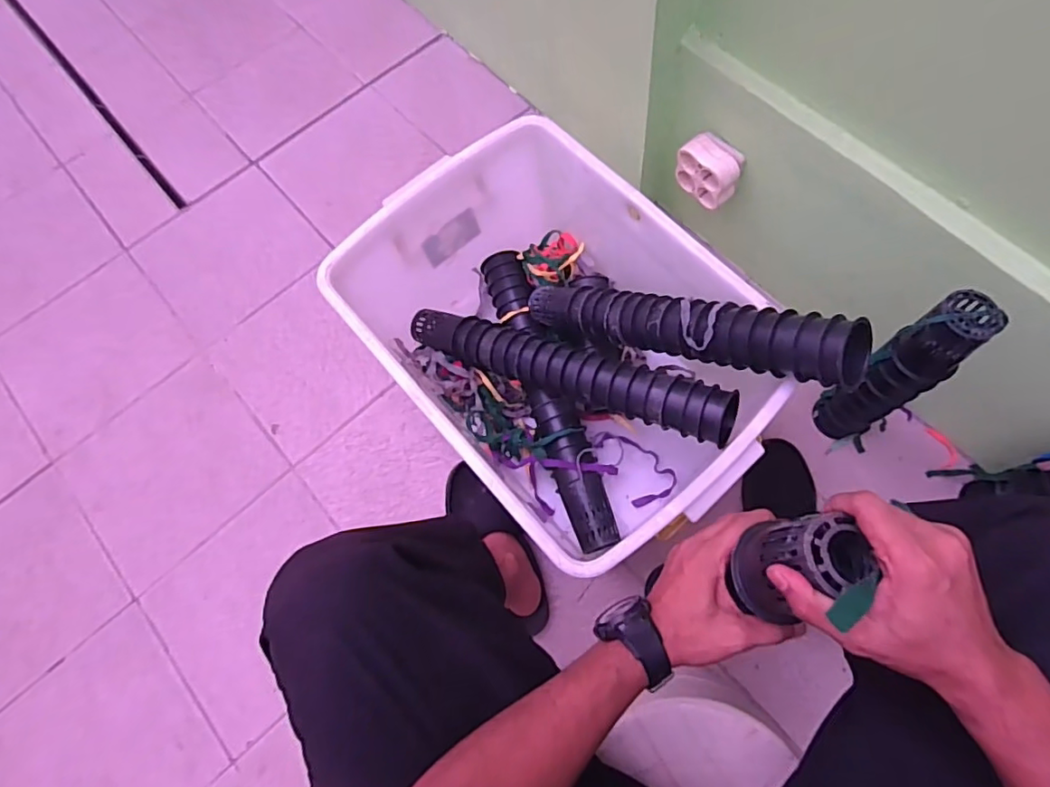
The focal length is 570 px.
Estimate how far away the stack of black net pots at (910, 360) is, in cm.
78.1
